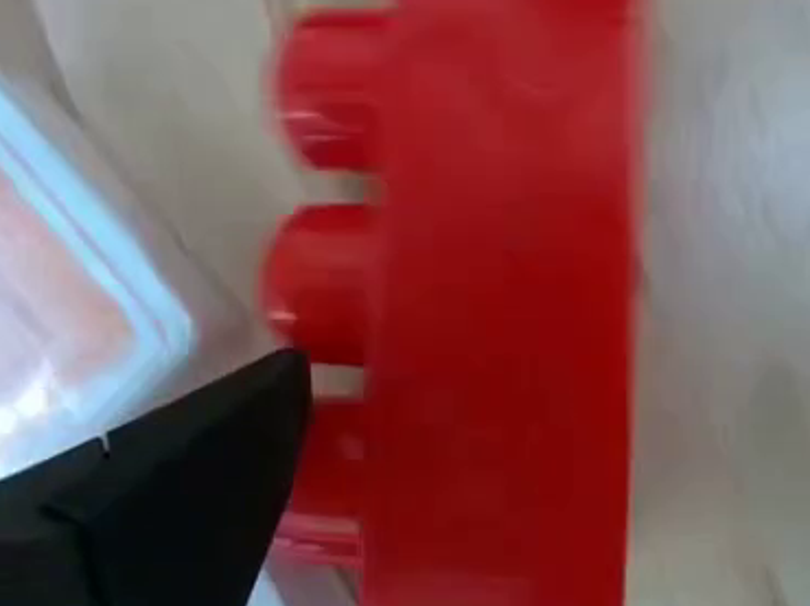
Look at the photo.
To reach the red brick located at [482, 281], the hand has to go left.
